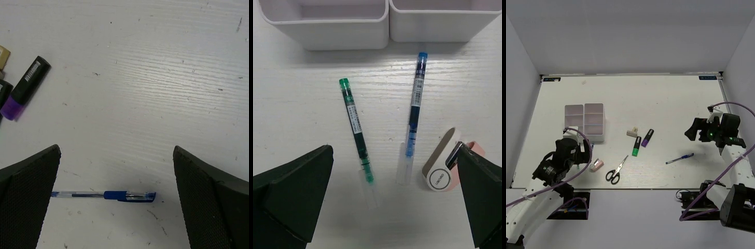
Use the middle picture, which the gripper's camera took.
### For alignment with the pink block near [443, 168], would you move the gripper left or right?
The pink block near [443, 168]? right.

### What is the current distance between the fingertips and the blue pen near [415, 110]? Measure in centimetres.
Estimated at 9.4 centimetres.

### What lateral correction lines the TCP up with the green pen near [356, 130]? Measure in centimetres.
Maybe 4.2 centimetres to the left.

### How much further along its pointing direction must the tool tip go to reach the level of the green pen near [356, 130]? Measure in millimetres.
62 millimetres or so.

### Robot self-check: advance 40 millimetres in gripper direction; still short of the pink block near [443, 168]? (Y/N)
N

